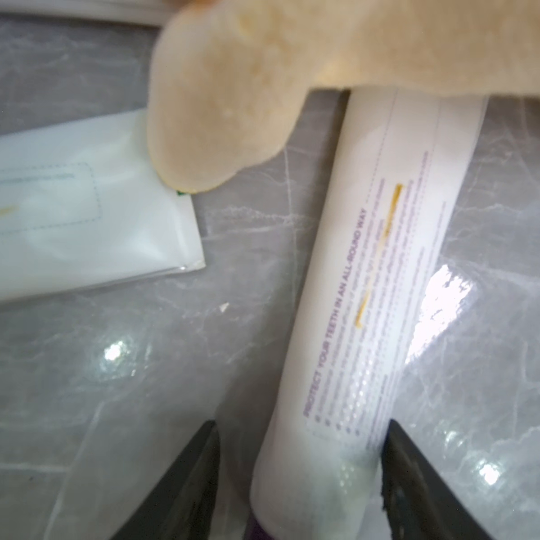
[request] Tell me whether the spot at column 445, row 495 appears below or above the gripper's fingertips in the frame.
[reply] Below.
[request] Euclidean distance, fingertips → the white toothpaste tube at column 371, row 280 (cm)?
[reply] 5.1 centimeters.
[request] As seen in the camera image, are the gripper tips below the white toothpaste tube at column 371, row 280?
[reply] Yes.
